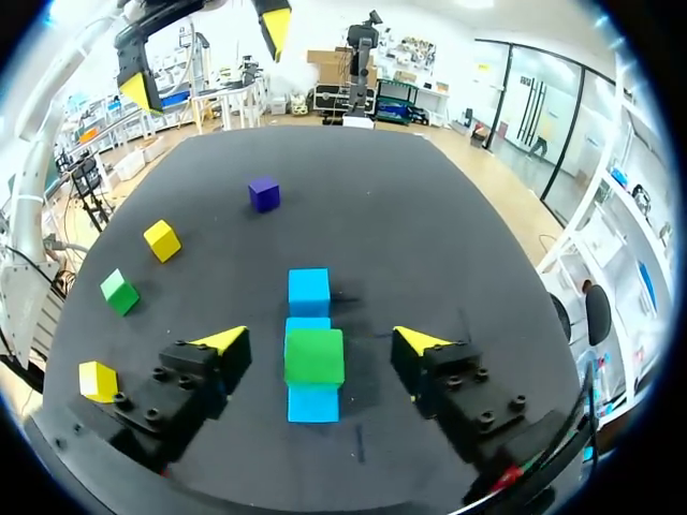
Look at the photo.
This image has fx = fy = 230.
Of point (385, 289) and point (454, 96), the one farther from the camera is point (454, 96).
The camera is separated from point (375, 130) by 526 mm.
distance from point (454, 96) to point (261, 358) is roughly 5259 mm
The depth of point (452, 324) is 181 mm.
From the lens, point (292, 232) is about 251 mm away.
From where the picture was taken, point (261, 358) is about 155 mm away.
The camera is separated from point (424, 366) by 68 mm.
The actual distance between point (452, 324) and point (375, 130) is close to 515 mm.
